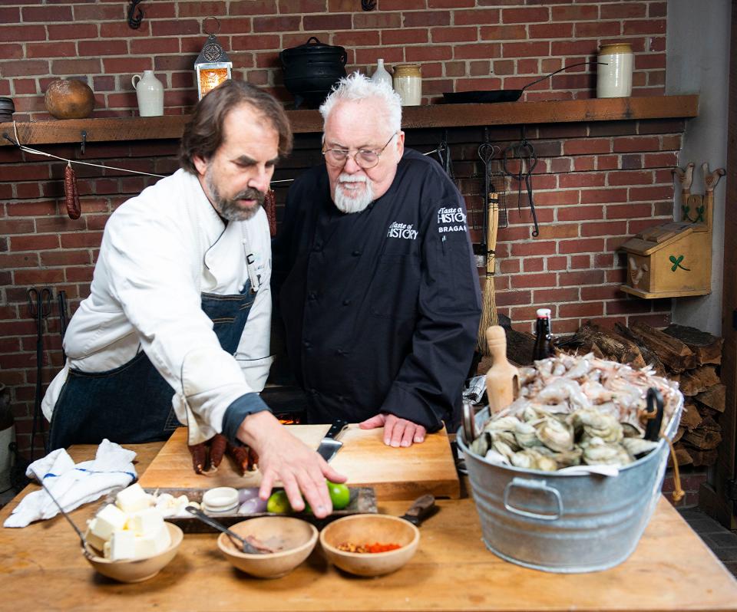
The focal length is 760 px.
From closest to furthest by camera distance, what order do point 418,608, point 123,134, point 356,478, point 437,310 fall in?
point 418,608 < point 356,478 < point 437,310 < point 123,134

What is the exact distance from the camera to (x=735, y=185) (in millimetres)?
3383

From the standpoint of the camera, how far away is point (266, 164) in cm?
207

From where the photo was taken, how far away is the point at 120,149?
3.68 meters

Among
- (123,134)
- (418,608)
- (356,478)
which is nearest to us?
(418,608)

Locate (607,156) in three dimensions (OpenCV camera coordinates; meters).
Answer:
(1.20, -0.75, 3.80)

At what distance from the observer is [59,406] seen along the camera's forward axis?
2.18 metres

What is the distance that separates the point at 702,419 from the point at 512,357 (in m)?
0.96

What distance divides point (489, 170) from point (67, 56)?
2115 mm

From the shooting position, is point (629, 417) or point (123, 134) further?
point (123, 134)

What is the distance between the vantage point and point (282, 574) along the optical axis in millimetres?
1338

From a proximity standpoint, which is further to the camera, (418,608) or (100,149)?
(100,149)

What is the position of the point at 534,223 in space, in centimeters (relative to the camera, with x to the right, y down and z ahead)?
(83, -41, 378)

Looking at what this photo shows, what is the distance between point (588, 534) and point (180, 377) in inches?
35.1

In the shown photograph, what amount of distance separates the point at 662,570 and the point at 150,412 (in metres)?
1.46

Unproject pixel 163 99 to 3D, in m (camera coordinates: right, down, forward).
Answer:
(-0.98, -0.99, 3.63)

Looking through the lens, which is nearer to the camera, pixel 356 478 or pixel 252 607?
pixel 252 607

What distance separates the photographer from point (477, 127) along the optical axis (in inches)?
146

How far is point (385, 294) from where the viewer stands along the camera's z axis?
7.97 ft

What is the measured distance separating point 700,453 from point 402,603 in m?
2.85

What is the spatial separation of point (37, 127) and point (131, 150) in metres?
0.43

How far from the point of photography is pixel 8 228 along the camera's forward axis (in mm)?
3746

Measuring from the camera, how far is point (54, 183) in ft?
12.2
